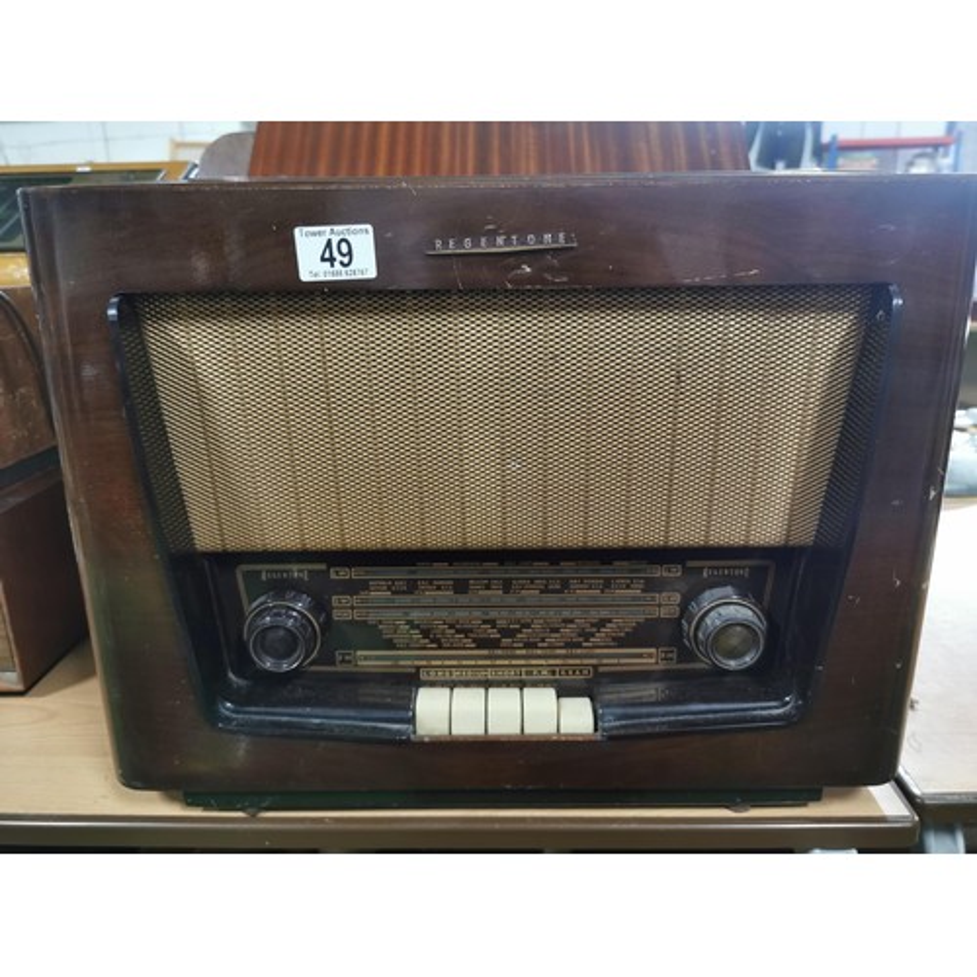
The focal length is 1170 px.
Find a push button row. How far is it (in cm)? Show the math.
Location: (501, 712)
Opposite edges: (415, 710), (593, 714)
Apparent size = √((593 − 415)² + (714 − 710)²) = 178 px
True size ≈ 10.2 cm
Distance = focal length × true size ÷ apparent size = 1170 × 10.2 ÷ 178 = 67.0 cm
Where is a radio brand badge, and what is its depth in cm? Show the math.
Location: (501, 243)
Opposite edges: (426, 251), (575, 239)
Apparent size = √((575 − 426)² + (251 − 239)²) = 149 px
True size ≈ 7.5 cm
Distance = focal length × true size ÷ apparent size = 1170 × 7.5 ÷ 149 = 58.9 cm
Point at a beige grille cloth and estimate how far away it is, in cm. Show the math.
Location: (503, 417)
Opposite edges: (169, 423), (843, 411)
Apparent size = √((843 − 169)² + (423 − 411)²) = 674 px
True size ≈ 35.9 cm
Distance = focal length × true size ÷ apparent size = 1170 × 35.9 ÷ 674 = 62.3 cm
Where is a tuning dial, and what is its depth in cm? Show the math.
Location: (725, 628)
Opposite edges: (692, 600), (759, 657)
Apparent size = √((759 − 692)² + (657 − 600)²) = 88 px
True size ≈ 5.0 cm
Distance = focal length × true size ÷ apparent size = 1170 × 5.0 ÷ 88 = 66.5 cm
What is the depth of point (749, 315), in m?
0.608
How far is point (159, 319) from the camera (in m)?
0.614
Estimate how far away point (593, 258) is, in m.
0.594
